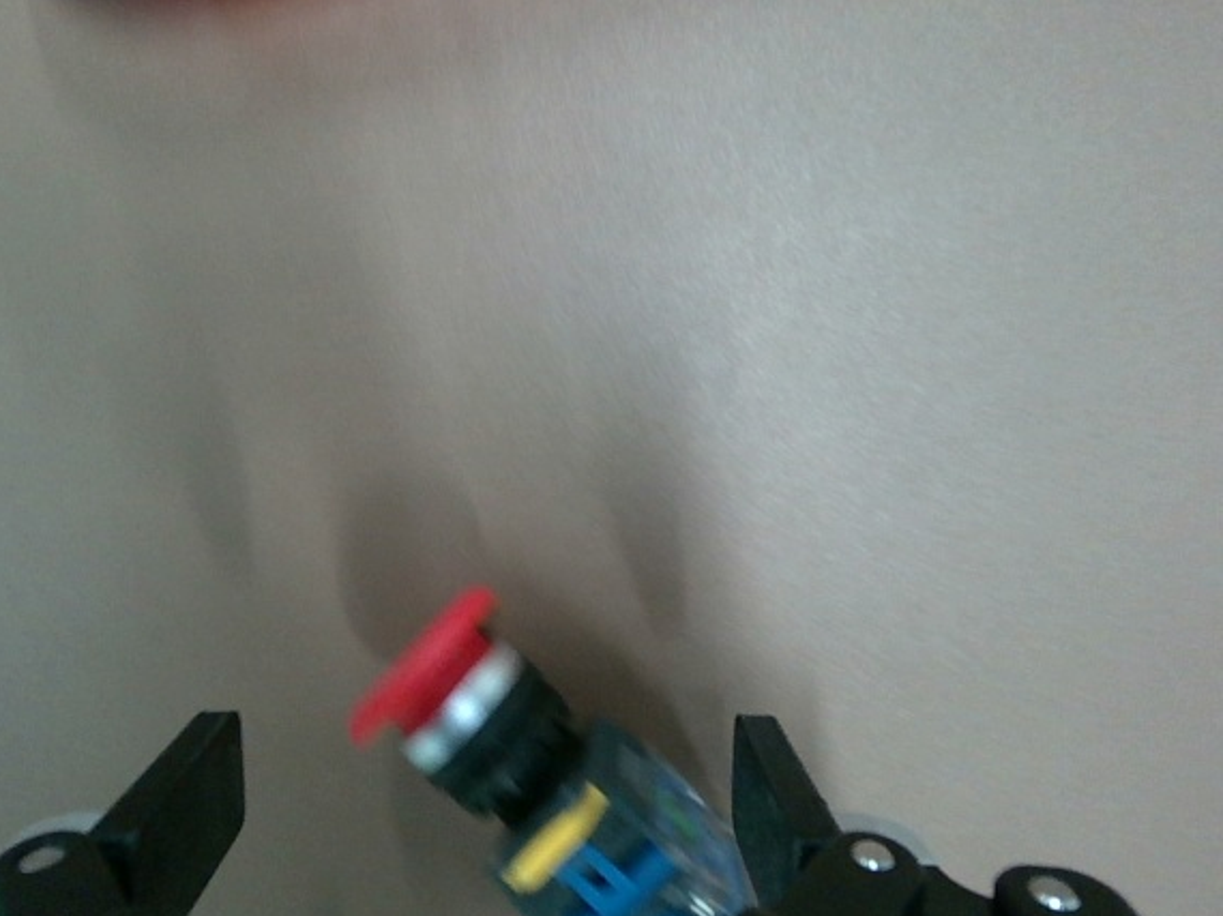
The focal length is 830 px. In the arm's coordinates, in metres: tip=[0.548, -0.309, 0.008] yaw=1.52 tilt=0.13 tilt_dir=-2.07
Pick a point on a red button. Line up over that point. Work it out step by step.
Red button: at (475, 700)
Where the gripper would land: (490, 733)
Offset right in the picture ≈ 0.001 m
Offset up in the picture ≈ 0.014 m
Picture right, in the arm's axes = (cos(yaw), sin(yaw)) = (cos(1.52), sin(1.52)) = (0.051, 0.999)
Picture up, in the arm's axes = (-sin(yaw), cos(yaw)) = (-0.999, 0.051)
Move = offset right · picture right + offset up · picture up = 0.001 · (0.051, 0.999) + 0.014 · (-0.999, 0.051) = (-0.014, 0.002) m
Target = tip + move = (0.548, -0.309) + (-0.014, 0.002) = (0.534, -0.307) m
Length of the move = √((-0.014)² + 0.002²) = 0.014 m
Lined up before the move (within 0.02 m)? 0.014 < 0.02, so yes
